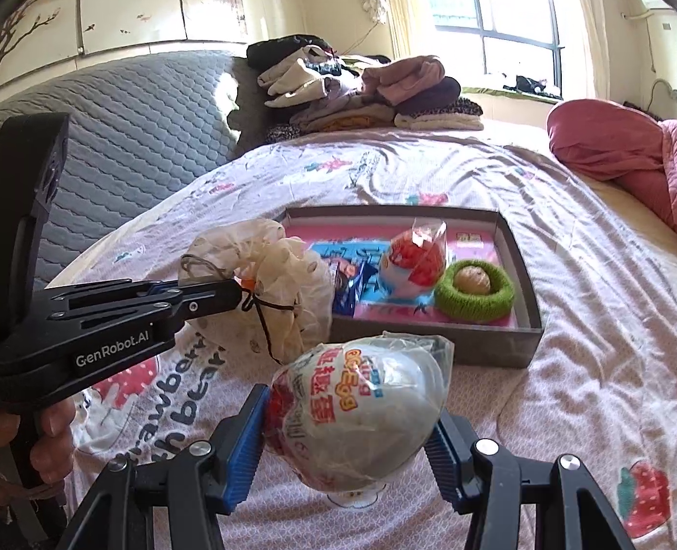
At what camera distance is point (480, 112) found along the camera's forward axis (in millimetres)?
1064

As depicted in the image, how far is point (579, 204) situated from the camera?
405mm

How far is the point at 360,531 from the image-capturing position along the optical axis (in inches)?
4.52

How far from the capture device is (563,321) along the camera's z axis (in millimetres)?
206

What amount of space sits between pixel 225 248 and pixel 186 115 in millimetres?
1045

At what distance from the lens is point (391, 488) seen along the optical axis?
132mm

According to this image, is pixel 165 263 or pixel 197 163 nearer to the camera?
pixel 165 263

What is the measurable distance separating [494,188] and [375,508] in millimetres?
522

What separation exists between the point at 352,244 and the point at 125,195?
737 mm

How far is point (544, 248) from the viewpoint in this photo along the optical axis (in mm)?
309

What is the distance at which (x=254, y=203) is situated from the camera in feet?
1.79

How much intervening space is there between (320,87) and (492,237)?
1.15 meters

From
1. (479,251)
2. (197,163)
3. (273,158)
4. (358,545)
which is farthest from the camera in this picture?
(197,163)

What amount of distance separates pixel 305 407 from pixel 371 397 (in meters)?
0.02

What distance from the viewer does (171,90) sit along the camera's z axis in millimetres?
801

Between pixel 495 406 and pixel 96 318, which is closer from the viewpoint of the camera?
pixel 96 318

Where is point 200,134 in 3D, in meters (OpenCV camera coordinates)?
(-0.517, -0.547, 0.957)

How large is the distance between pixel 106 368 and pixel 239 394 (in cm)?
13.8

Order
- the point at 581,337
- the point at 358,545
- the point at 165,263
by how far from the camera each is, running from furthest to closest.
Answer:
the point at 165,263 > the point at 581,337 > the point at 358,545

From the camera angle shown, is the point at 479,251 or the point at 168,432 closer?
the point at 168,432

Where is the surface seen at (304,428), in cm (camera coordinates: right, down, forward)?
(-0.9, 4.1, 7.2)

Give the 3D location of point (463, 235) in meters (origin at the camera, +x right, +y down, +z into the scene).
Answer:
(0.154, -0.052, 0.347)

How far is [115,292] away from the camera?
13.9 cm
